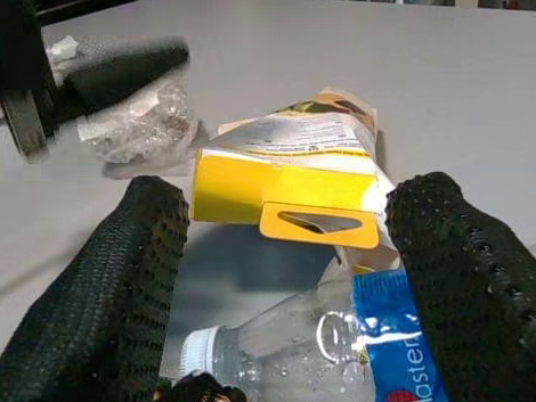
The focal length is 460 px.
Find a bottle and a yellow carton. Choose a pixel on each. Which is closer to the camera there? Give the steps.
Bottle: pixel (336, 357), depth ~ 15.7 cm
Yellow carton: pixel (294, 171), depth ~ 20.4 cm
Compare the depths: 15.7 < 20.4
Closer: bottle
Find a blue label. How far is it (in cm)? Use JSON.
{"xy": [411, 393], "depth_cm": 14.0}
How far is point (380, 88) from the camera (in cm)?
40.5
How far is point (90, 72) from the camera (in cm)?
18.5
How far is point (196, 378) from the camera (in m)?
0.154
